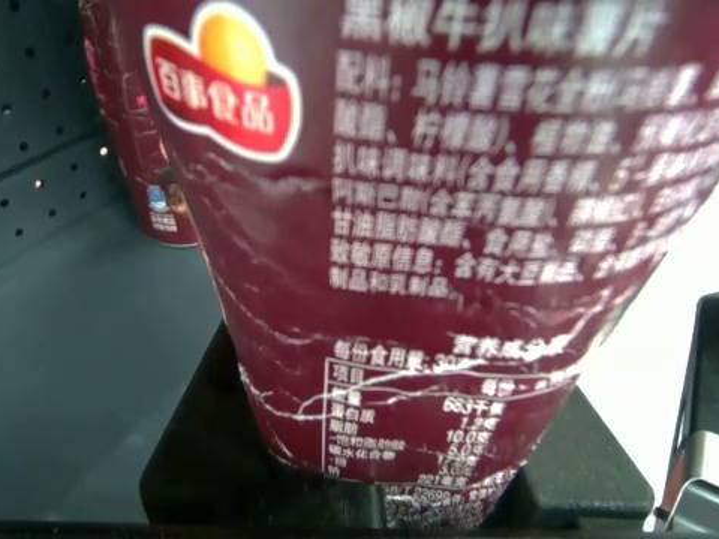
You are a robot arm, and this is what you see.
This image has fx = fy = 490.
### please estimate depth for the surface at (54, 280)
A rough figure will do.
0.29 m.

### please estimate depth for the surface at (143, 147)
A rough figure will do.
0.27 m.

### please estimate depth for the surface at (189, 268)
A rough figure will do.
0.32 m.

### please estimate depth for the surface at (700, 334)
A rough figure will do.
0.50 m.

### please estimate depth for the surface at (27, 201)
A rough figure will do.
0.29 m.

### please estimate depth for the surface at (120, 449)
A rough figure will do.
0.23 m.

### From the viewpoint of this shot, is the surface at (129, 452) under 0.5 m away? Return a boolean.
True

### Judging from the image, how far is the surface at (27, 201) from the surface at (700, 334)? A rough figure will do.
0.59 m.

